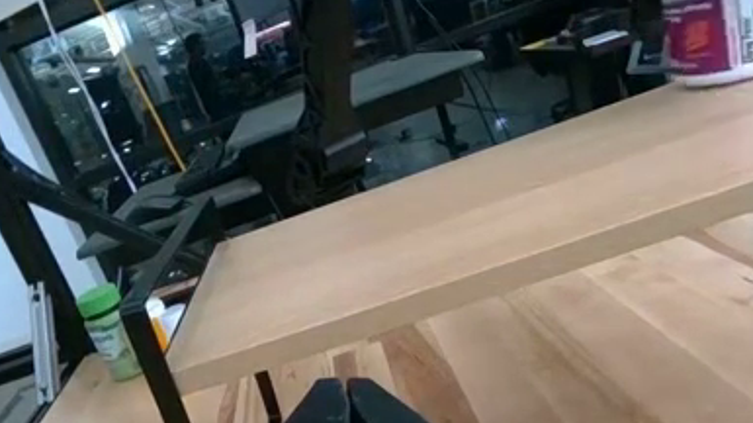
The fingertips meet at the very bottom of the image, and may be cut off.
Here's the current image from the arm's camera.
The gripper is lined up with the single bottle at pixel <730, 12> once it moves 21.2cm to the right and 7.8cm up.
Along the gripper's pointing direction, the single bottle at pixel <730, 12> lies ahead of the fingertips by 25.5cm.
